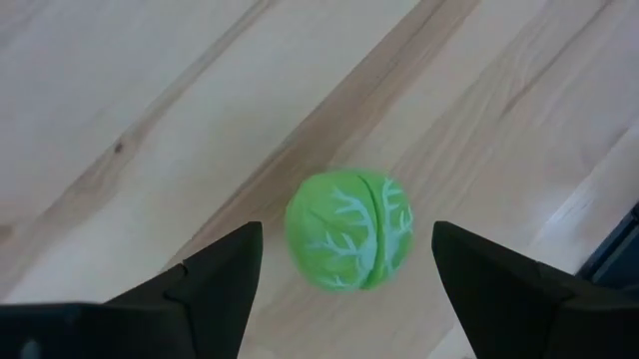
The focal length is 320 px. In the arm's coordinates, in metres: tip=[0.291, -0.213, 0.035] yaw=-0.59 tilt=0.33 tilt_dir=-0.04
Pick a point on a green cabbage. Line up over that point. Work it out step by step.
Green cabbage: pixel (348, 231)
Where the gripper would land: (350, 237)
Offset right in the image ≈ 0.000 m
Offset up in the image ≈ 0.001 m
Image right, in the arm's axes = (cos(yaw), sin(yaw)) = (cos(-0.59), sin(-0.59)) = (0.831, -0.556)
Image up, in the arm's axes = (-sin(yaw), cos(yaw)) = (0.556, 0.831)
Move = offset right × image right + offset up × image up = 0.000 × (0.831, -0.556) + 0.001 × (0.556, 0.831) = (0.001, 0.001) m
Goal = tip + move = (0.291, -0.213) + (0.001, 0.001) = (0.292, -0.212) m
Distance to move = √(0.001² + 0.001²) = 0.001 m
Lined up before the move (within 0.02 m)? 0.001 < 0.02, so yes
